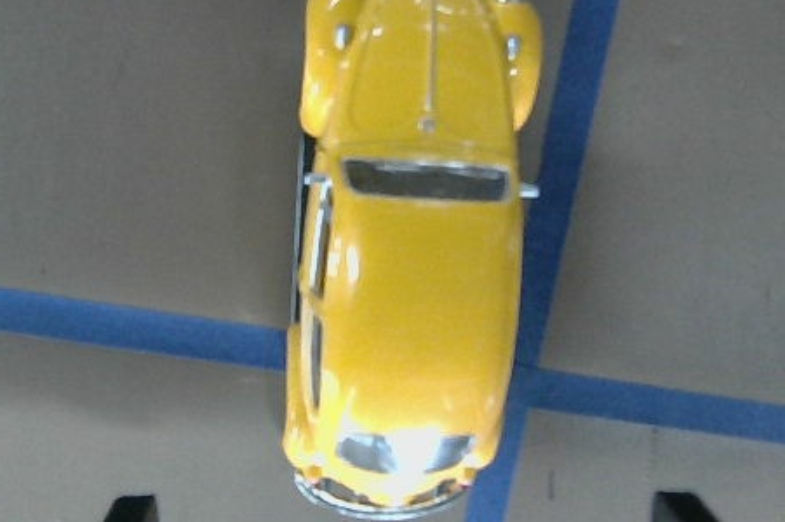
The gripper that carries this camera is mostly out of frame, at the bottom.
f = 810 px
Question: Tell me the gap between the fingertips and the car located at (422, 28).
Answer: 0.094 m

